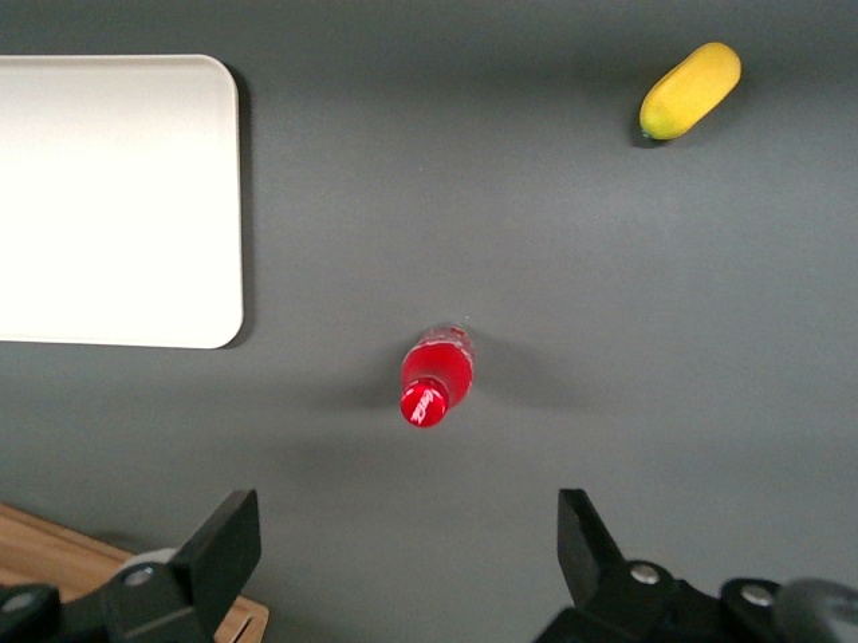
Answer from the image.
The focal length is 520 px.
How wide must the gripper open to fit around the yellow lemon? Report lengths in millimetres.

The yellow lemon: about 43 mm.

